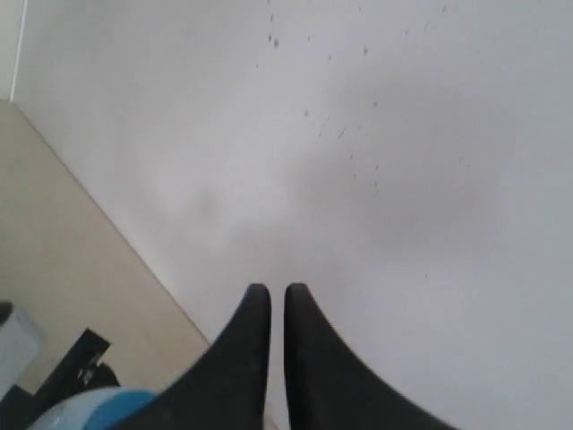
| the spot at column 413, row 309 depth | 35.4 centimeters |
| estimated 3D distance, the spot at column 365, row 292 to the spot at column 176, row 51 | 32.9 centimeters |
| depth to the spot at column 176, row 51 | 49.4 centimeters |
| nearest pick (the spot at column 365, row 292, the spot at column 534, row 342) | The spot at column 534, row 342 |
| straight-line distance the spot at column 534, row 342 to the spot at column 298, row 190 | 21.8 centimeters |
| the spot at column 343, row 122 depth value | 36.9 centimeters |
| Euclidean the spot at column 343, row 122–the spot at column 428, row 312 | 16.6 centimeters |
| less depth (the spot at column 298, row 190 vs the spot at column 428, row 312) | The spot at column 428, row 312 |
